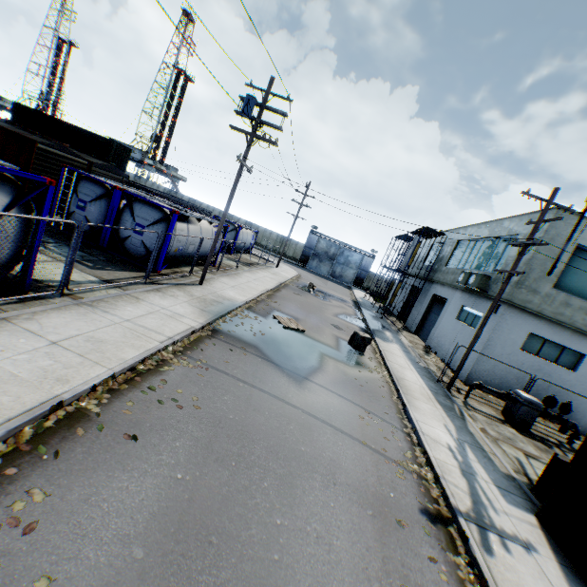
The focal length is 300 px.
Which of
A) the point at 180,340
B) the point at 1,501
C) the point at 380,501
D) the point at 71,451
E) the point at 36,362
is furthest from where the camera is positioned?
the point at 180,340

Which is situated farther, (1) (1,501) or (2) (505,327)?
(2) (505,327)

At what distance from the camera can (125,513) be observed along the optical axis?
3969 millimetres

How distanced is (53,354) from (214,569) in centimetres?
492

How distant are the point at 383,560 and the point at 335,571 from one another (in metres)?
0.96

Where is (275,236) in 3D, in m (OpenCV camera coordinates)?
(-3.07, -9.68, 52.00)

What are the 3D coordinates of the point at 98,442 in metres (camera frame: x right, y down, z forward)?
(-3.11, 2.36, 4.79)

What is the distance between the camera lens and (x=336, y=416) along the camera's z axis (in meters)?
8.51

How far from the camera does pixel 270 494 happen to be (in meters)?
5.16

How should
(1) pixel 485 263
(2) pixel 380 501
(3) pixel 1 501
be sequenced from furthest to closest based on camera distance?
(1) pixel 485 263 > (2) pixel 380 501 > (3) pixel 1 501

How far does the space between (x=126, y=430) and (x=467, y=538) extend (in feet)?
21.5

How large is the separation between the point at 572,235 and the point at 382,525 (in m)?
16.7

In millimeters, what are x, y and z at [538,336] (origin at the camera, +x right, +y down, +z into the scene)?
(12761, 2258, 16066)

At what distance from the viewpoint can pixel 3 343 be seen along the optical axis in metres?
5.74

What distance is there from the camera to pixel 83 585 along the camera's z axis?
315cm

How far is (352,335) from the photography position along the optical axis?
52.2 ft

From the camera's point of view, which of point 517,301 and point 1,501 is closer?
point 1,501

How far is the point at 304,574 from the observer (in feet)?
13.6

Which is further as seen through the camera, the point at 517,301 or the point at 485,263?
the point at 485,263

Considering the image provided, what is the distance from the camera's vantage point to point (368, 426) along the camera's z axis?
8.70m

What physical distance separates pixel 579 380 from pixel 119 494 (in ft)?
68.5

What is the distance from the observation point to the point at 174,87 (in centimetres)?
5968

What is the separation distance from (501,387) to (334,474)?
47.9 feet
